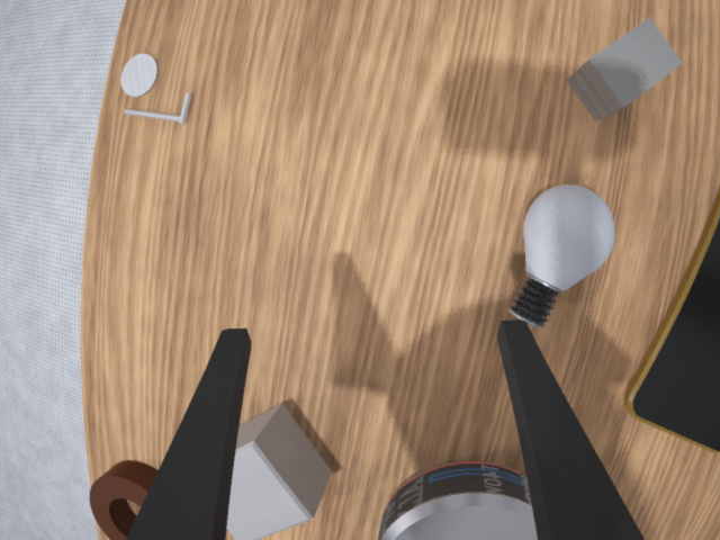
Q1. camera to the cube at pixel (273,477) distance pls
A1. about 17.5 cm

Q2. How much distance separates the camera from the hex key at pixel (161,115)?
A2. about 20.4 cm

Q3. Could you check if the bulb at pixel (561,248) is closer to the camera than 9 cm?
A3. no

Q4. How far away does the block at pixel (623,70) sit from the point where this was shot?
A4. about 14.6 cm

Q5. Distance of the spot at pixel (630,404) from the lens?
A5. about 18.4 cm

